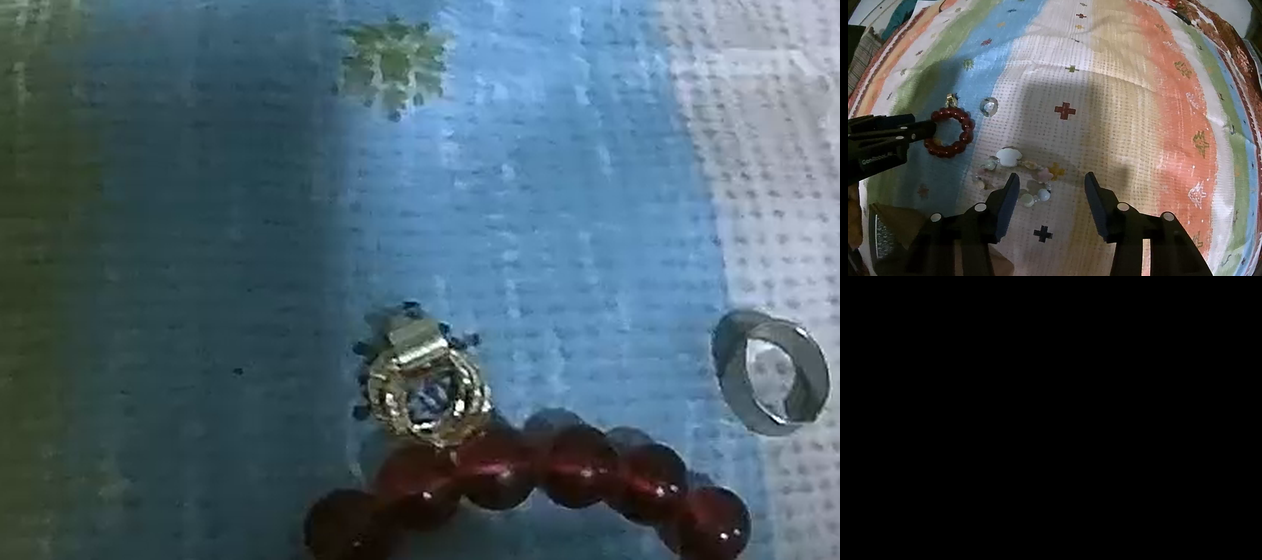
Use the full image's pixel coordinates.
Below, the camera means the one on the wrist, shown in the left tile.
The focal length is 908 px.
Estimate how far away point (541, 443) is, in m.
0.143
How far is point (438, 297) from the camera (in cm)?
14.9
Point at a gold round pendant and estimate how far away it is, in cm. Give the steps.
Pixel: (431, 388)
Edge pixels: (386, 317), (450, 444)
Apparent size = √((450 - 386)² + (444 - 317)²) = 142 px
Actual size ≈ 2.3 cm
Depth = focal length × actual size / apparent size = 908 × 2.3 / 142 = 14.7 cm
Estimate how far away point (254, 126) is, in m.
0.156
